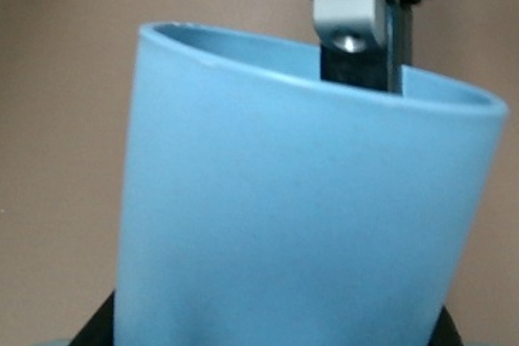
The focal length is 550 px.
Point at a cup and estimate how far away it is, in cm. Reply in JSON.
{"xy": [299, 206], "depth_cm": 8.6}
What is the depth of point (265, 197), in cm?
8.6
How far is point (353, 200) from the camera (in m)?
0.087
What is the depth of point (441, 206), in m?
0.095
